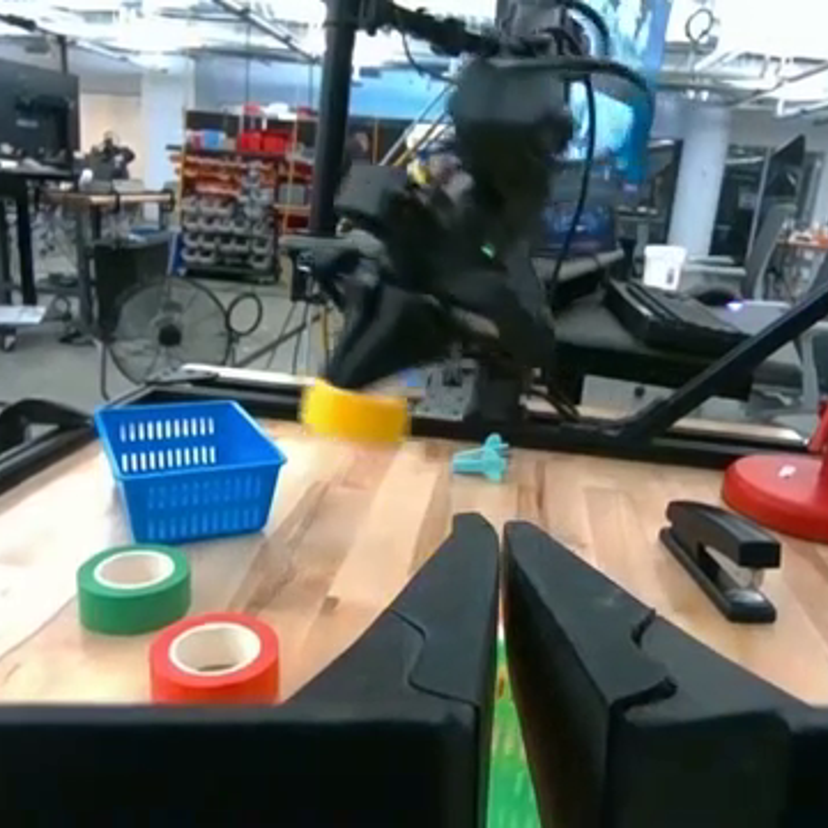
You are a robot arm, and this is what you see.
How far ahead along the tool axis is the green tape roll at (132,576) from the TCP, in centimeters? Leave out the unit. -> 28
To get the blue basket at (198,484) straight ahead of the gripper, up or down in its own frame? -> down
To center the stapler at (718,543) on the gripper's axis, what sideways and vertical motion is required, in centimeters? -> right: 17; down: 18
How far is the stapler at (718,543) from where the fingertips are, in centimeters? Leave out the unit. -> 41
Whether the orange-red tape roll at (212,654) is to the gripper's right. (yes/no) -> No.
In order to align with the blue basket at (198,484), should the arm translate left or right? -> left
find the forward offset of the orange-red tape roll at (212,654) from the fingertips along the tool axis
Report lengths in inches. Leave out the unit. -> 8
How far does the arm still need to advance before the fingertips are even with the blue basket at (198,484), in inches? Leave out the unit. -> 14
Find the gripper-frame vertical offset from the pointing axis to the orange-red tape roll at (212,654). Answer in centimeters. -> down: 18
